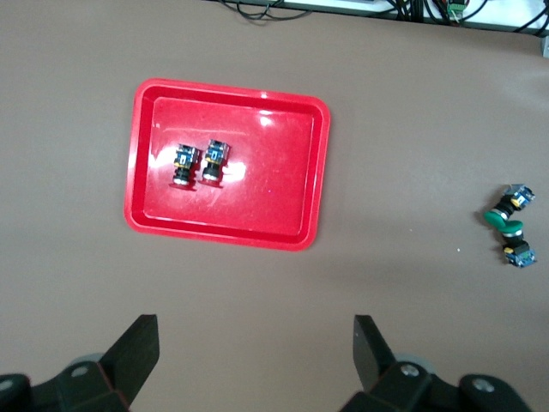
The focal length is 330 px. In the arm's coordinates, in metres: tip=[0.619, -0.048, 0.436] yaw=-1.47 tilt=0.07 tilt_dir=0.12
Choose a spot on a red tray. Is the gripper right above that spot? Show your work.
Red tray: at (228, 232)
Spot straight below the gripper: (272, 241)
Gap right in the image ~ -0.077 m
Gap up in the image ~ 0.016 m
Image right, in the arm's axes = (cos(yaw), sin(yaw)) = (cos(-1.47), sin(-1.47)) = (0.101, -0.995)
Image up, in the arm's axes = (-sin(yaw), cos(yaw)) = (0.995, 0.101)
Move = gap right * image right + gap up * image up = -0.077 * (0.101, -0.995) + 0.016 * (0.995, 0.101) = (0.008, 0.078) m
Goal = tip + move = (0.619, -0.048) + (0.008, 0.078) = (0.627, 0.030) m
Length of the move = sqrt(0.008**2 + 0.078**2) = 0.078 m
Lined up (within 0.02 m)? 0.078 >= 0.02, so no
